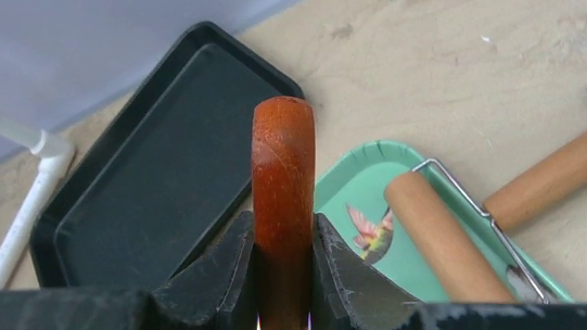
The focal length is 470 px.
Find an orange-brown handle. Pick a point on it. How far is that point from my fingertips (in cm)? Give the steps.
Where the fingertips would meet: pixel (286, 229), depth ≈ 14.8 cm
Orange-brown handle: pixel (470, 280), depth ≈ 26.4 cm
Forward = object depth - fingertip depth = 26.4 - 14.8 = 11.6 cm
Right of the fingertips ≈ 10.2 cm
Down from the fingertips ≈ 5.0 cm
Distance = sqrt(forward^2 + right^2 + down^2) = sqrt(11.6^2 + 10.2^2 + 5.0^2) = 16.2 cm
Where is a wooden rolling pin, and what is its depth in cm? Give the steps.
Position in the image: (284, 117)
Opposite edges: (256, 248), (310, 248)
Span in pixels = 310 - 256 = 54 px
Actual span ≈ 1.3 cm
Distance from the camera = focal length * actual span / span in pixels = 470 * 1.3 / 54 = 11.3 cm
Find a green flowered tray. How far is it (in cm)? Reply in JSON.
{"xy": [352, 182], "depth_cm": 37.1}
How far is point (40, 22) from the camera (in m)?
0.55
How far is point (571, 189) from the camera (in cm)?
26.8
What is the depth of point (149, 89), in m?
0.56
